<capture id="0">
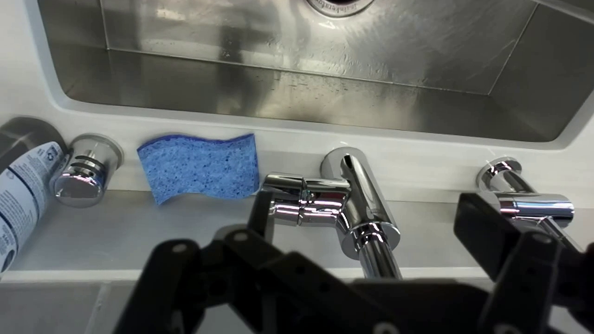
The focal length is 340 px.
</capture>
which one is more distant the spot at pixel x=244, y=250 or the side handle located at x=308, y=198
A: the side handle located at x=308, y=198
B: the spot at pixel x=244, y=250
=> A: the side handle located at x=308, y=198
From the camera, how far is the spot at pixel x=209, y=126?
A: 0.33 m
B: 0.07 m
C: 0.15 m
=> A: 0.33 m
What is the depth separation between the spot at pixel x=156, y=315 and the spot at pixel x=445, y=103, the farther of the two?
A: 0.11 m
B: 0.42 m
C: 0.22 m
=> B: 0.42 m
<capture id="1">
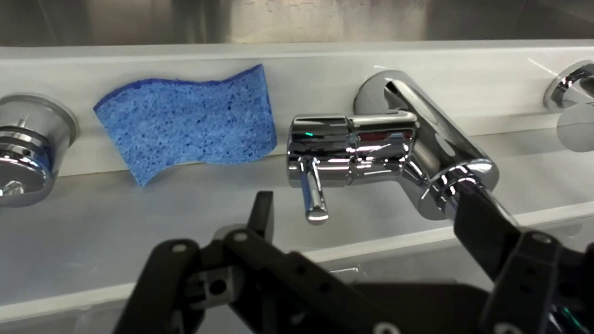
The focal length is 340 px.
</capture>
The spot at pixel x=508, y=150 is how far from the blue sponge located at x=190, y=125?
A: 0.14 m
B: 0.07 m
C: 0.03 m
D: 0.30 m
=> D: 0.30 m
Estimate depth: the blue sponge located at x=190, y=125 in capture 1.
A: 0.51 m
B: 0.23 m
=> B: 0.23 m
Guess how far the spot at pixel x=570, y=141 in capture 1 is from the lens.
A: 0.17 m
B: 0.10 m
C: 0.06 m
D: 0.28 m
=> D: 0.28 m
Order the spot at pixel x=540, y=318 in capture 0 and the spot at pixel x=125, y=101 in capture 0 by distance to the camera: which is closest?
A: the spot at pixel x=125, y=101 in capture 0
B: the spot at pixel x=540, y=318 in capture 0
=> B: the spot at pixel x=540, y=318 in capture 0
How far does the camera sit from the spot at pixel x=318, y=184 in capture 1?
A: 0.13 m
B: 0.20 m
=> B: 0.20 m
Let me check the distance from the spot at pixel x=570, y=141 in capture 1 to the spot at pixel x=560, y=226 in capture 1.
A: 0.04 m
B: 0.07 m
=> B: 0.07 m
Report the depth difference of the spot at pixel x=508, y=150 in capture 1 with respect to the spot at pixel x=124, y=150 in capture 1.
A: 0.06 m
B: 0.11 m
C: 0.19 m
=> B: 0.11 m
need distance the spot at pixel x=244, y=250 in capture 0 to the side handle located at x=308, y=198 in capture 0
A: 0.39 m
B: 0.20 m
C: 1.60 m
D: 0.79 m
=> B: 0.20 m
